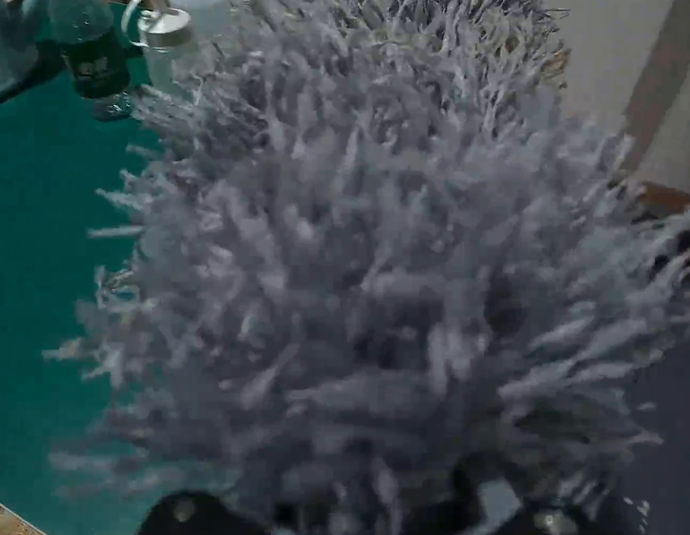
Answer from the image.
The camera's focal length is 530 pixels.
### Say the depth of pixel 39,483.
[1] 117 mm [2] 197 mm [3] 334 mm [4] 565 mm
[3]

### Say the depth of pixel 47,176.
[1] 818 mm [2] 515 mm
[2]

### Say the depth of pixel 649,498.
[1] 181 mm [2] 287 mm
[2]

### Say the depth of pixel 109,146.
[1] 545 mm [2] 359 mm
[1]

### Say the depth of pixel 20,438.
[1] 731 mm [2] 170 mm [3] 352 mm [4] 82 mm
[3]

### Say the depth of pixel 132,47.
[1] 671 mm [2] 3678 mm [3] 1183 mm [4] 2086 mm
[1]

